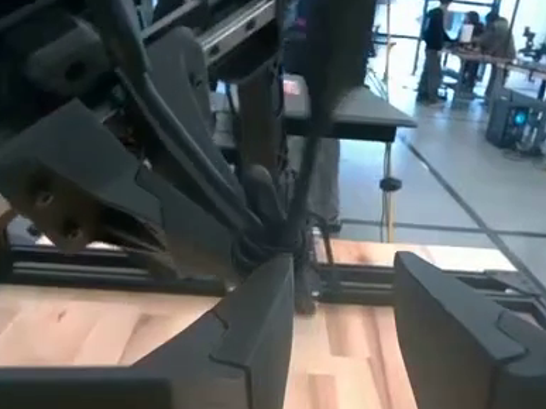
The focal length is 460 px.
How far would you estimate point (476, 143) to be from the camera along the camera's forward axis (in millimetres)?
4859

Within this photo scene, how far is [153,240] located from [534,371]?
0.108 metres

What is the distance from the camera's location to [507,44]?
4.642 m

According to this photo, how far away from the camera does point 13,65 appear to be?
128 millimetres

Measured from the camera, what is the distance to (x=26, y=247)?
65.2cm

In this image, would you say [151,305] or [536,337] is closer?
[536,337]

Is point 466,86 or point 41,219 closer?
point 41,219

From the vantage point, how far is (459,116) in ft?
18.433

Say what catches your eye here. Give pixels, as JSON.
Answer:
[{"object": "cable", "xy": [298, 250]}]

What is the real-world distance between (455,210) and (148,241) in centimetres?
332.0

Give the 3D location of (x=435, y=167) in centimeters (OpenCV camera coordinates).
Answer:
(145.9, -33.6, 401.6)

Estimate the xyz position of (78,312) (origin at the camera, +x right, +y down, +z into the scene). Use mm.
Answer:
(-232, 129, 566)

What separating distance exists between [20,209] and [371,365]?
1.513 ft

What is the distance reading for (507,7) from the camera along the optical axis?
4642 mm

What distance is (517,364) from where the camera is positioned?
58 mm

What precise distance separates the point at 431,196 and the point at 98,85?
11.394 feet

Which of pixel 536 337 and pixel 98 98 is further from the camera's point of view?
pixel 98 98

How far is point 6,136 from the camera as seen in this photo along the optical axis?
128 mm
